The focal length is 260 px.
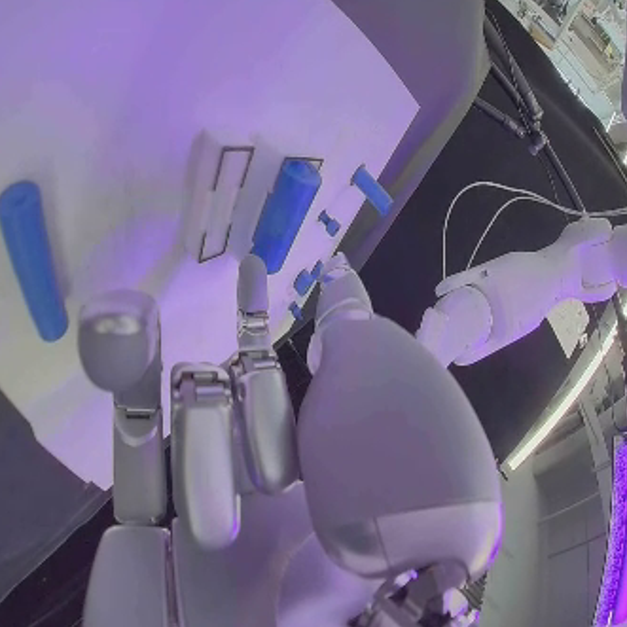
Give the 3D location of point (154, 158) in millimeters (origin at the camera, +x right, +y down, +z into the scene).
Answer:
(-59, -48, 79)

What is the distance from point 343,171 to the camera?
0.705ft

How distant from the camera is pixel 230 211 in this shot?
0.393ft

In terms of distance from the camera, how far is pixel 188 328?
0.173 metres

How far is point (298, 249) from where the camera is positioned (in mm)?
249

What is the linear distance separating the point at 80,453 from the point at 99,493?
0.566ft

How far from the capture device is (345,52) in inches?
4.60

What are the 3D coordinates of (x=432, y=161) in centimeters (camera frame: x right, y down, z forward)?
(31.7, -32.5, 59.9)

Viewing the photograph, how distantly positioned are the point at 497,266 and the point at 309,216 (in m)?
0.290

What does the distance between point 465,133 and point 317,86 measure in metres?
0.663

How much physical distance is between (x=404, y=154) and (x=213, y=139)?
1.097ft

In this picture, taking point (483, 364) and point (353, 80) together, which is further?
point (483, 364)

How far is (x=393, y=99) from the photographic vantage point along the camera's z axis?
0.194 m

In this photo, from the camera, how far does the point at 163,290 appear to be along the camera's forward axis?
0.128 m

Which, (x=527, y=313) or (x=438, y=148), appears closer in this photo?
(x=527, y=313)

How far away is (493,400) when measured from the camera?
2.985ft

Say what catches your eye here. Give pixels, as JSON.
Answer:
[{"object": "board", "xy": [105, 91]}]
